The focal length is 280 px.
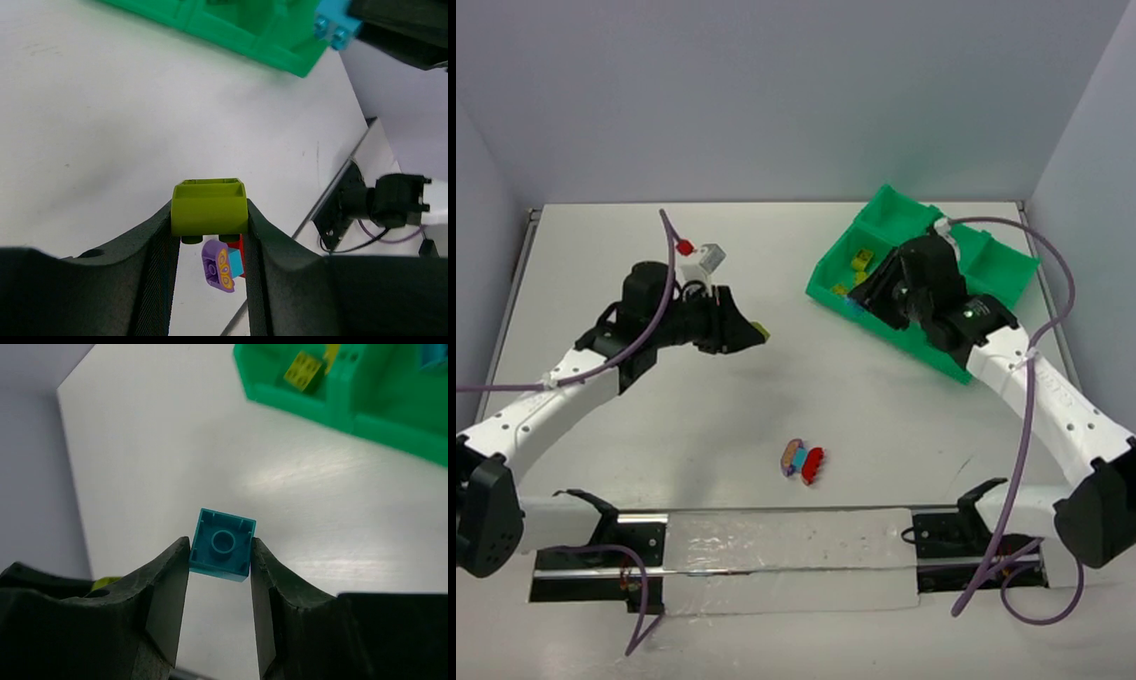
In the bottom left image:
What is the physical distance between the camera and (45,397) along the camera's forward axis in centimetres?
74.1

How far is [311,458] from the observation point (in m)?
0.33

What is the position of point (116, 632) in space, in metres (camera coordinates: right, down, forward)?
(-0.023, 0.025, 0.056)

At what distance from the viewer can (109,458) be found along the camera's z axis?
2.088 ft

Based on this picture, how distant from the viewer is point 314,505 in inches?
13.07

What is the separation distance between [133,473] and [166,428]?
143 mm

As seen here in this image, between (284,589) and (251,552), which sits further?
(251,552)

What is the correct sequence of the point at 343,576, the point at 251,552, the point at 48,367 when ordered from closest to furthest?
the point at 251,552, the point at 343,576, the point at 48,367

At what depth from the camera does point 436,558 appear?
0.854 ft

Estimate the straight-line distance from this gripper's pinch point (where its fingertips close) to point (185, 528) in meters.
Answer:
0.35

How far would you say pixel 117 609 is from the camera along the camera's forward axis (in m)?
0.06

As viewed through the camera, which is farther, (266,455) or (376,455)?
(266,455)

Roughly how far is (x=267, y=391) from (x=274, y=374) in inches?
1.09

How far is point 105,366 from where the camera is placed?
1.944ft

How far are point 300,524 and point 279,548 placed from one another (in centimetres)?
4.7

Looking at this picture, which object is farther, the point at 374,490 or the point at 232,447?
the point at 232,447

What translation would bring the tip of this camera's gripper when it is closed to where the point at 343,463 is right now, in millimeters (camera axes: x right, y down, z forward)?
(131, -71, 154)

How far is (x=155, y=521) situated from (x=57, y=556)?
354 millimetres

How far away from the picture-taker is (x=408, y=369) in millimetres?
250

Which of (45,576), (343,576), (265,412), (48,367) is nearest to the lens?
(45,576)

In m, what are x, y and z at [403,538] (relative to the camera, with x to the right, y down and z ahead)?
(0.176, 0.028, 0.276)

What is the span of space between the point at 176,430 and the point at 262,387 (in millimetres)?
209

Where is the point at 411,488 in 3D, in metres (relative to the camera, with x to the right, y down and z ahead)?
(0.177, -0.021, 0.265)

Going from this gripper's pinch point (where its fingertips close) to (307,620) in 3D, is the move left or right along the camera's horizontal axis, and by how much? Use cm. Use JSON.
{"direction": "right", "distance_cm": 1.8}

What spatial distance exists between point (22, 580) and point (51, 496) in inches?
21.37

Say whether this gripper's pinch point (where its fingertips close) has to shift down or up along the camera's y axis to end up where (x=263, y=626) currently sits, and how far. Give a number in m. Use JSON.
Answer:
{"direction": "down", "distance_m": 0.017}

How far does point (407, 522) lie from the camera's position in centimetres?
27.2
